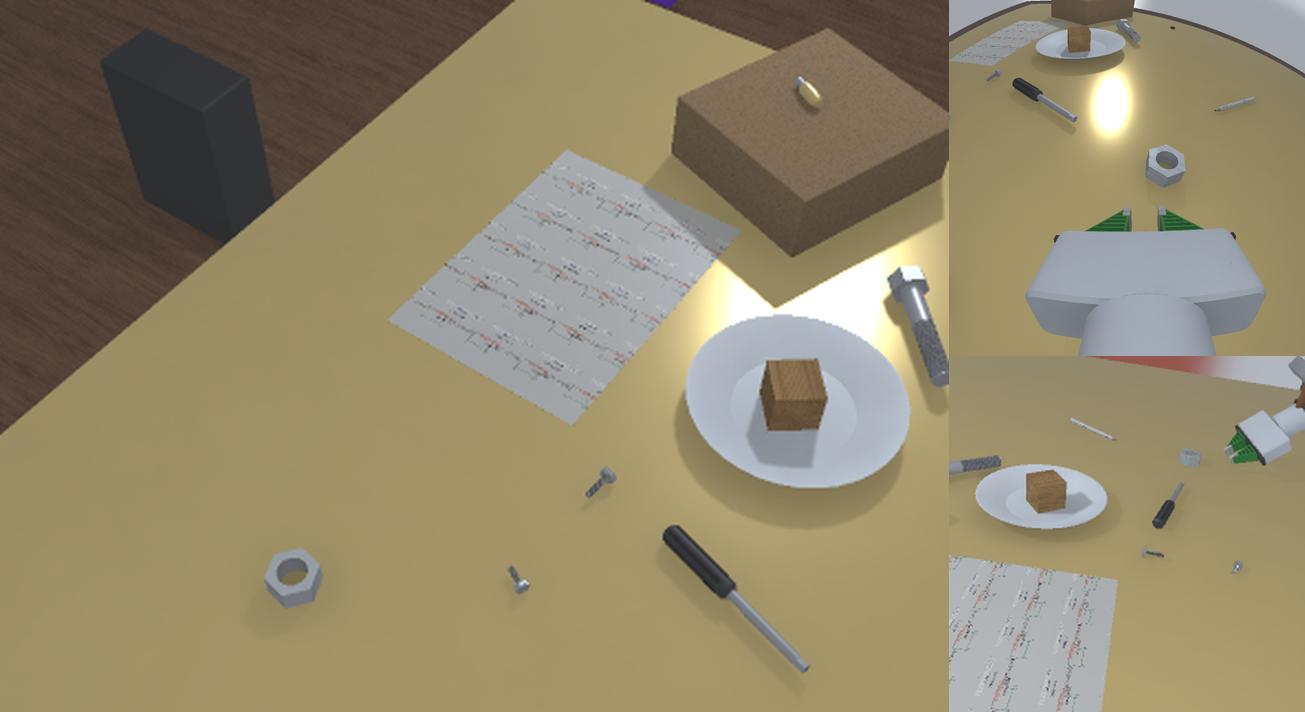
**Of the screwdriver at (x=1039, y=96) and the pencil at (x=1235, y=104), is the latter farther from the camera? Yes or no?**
yes

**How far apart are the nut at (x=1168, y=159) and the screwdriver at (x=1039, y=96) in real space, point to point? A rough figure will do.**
approximately 199 mm

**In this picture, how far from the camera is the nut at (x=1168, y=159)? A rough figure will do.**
approximately 238 mm

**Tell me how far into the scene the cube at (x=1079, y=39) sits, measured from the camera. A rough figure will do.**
approximately 361 mm

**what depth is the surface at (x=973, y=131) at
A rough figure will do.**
approximately 248 mm

